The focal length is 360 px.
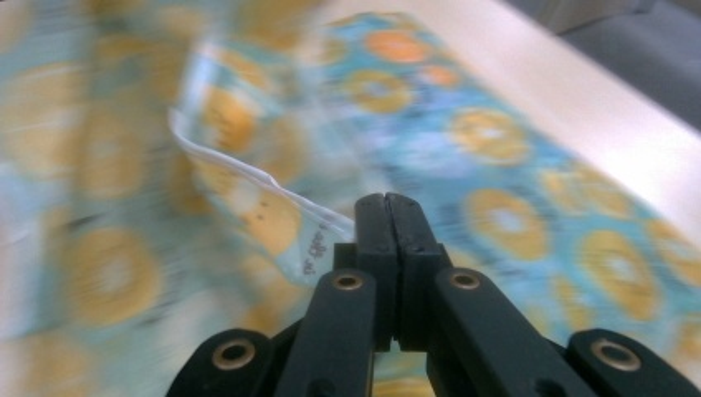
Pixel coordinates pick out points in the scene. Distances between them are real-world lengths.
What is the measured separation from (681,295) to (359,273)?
0.212 m

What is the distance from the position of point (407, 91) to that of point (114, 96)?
0.649ft

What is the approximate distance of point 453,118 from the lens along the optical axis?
23.6 centimetres

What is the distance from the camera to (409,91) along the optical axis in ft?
0.815

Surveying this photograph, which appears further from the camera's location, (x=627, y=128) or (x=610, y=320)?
(x=627, y=128)

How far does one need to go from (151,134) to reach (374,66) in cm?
15.8

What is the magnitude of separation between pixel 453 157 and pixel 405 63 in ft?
0.303

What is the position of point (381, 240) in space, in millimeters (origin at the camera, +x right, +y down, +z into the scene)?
(7, 9, 80)

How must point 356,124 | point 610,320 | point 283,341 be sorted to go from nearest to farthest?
point 283,341 < point 610,320 < point 356,124

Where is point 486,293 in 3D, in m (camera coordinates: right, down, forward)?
(0.025, 0.017, 0.065)

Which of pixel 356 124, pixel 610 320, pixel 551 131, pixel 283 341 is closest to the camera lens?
pixel 283 341

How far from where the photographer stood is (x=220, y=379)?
51 millimetres

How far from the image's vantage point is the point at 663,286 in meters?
0.189

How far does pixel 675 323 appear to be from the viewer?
0.590 feet

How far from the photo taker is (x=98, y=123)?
0.754ft

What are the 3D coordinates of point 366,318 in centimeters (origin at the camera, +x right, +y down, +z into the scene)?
(0.3, 2.0, 6.0)

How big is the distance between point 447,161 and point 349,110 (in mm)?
71

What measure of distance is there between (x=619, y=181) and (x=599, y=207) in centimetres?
9.7

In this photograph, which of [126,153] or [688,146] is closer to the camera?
[126,153]

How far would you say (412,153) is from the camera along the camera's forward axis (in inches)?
8.51

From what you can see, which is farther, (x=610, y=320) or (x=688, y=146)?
(x=688, y=146)

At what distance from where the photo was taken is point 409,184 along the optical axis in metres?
0.205

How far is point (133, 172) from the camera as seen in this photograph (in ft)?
0.705
